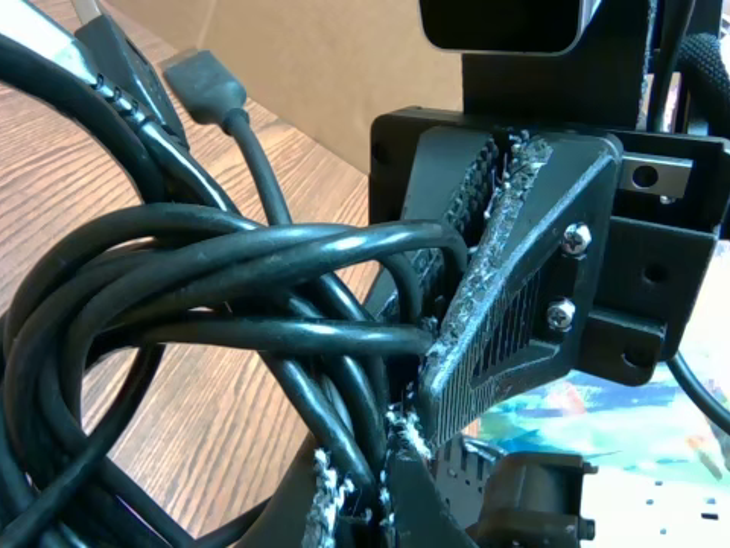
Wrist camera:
- Who is nearer to the camera, the spot at (50, 340) or the spot at (247, 213)?
A) the spot at (50, 340)
B) the spot at (247, 213)
- A
- From the spot at (615, 178), how far is the spot at (362, 370)?
A) 3.6 cm
B) 17.3 cm
C) 7.9 cm
D) 1.6 cm
- C
- which is nearer, the spot at (615, 178) or the spot at (362, 370)
A) the spot at (615, 178)
B) the spot at (362, 370)
- B
- What distance separates the spot at (175, 324) from the camera?
A) 3.8 cm
B) 17.6 cm
C) 8.2 cm
- C
